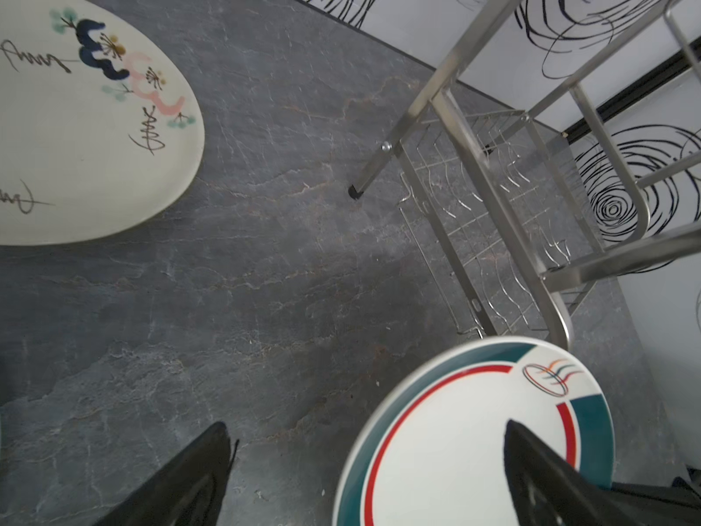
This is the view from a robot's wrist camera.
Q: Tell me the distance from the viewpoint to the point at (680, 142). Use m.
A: approximately 0.570m
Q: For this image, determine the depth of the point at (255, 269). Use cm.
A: approximately 26.7cm
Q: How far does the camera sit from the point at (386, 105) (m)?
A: approximately 0.422m
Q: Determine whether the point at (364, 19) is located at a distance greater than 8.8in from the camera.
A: yes
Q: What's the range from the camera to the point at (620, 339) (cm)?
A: approximately 52.8cm
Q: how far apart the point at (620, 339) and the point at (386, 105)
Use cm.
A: approximately 59.0cm
